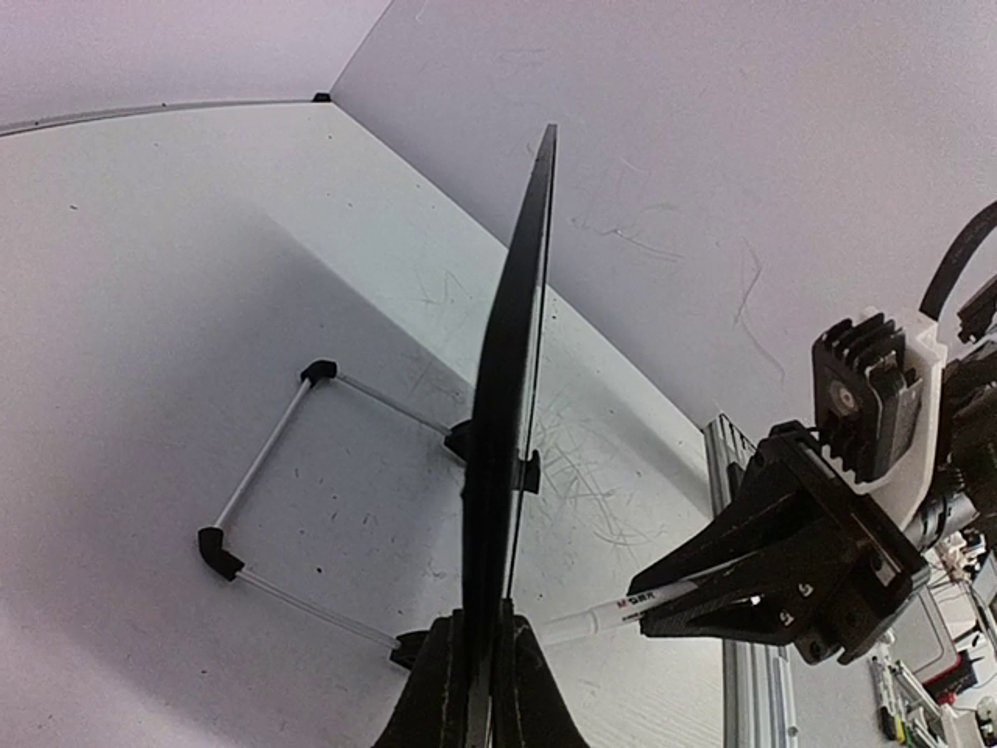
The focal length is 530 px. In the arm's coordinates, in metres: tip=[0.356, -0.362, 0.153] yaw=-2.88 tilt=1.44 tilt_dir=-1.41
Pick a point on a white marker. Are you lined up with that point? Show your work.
White marker: pixel (600, 624)
Where the gripper would land if lowered straight down: (265, 741)
Gap right in the image ≈ 0.080 m
Gap up in the image ≈ 0.041 m
Image right, in the arm's axes = (cos(yaw), sin(yaw)) = (cos(-2.88), sin(-2.88)) = (-0.966, -0.259)
Image up, in the arm's axes = (-sin(yaw), cos(yaw)) = (0.259, -0.966)
Move = gap right × image right + gap up × image up = 0.080 × (-0.966, -0.259) + 0.041 × (0.259, -0.966) = (-0.067, -0.060) m
New position = tip + move = (0.356, -0.362) + (-0.067, -0.060) = (0.289, -0.422) m
Distance to move = √((-0.067)² + (-0.060)²) = 0.090 m
Lined up (within 0.02 m)? 0.090 ≥ 0.02, so no
